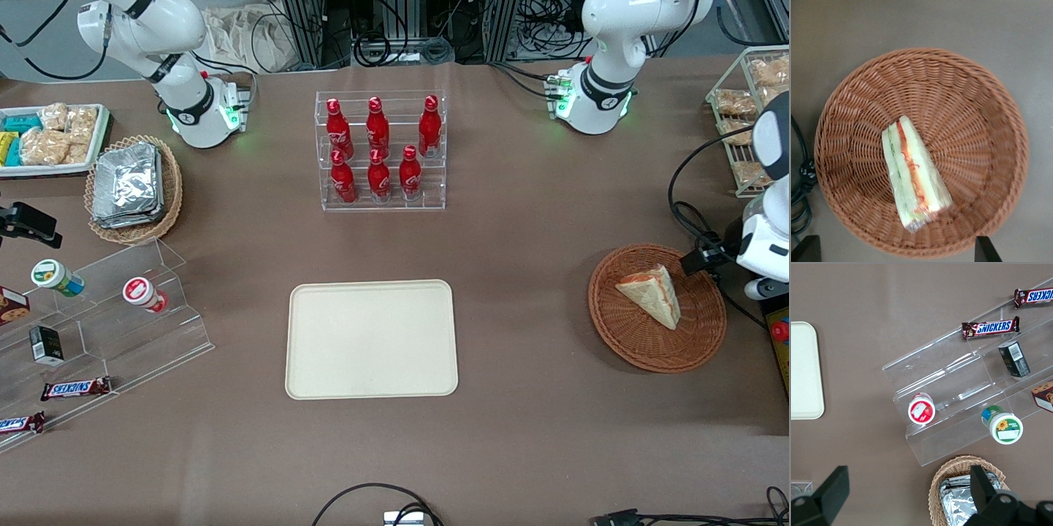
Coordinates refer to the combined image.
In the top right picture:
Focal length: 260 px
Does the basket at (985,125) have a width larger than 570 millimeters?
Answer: No
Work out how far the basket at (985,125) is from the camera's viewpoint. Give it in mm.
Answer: Approximately 387 millimeters
